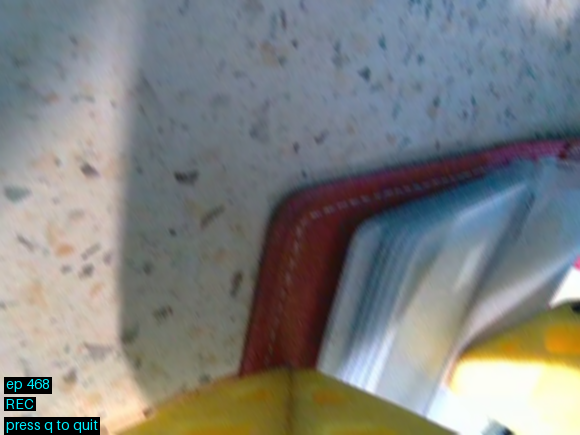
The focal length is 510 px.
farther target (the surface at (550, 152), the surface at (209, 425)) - the surface at (550, 152)
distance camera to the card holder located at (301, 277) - 7.8 cm
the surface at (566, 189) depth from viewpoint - 11.1 cm
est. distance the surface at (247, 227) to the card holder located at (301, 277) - 1.3 cm
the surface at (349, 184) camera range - 7.8 cm
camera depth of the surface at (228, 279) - 7.4 cm
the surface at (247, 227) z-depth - 7.1 cm
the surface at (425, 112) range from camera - 9.0 cm
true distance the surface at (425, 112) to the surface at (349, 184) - 2.3 cm
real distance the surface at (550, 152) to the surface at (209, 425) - 10.9 cm
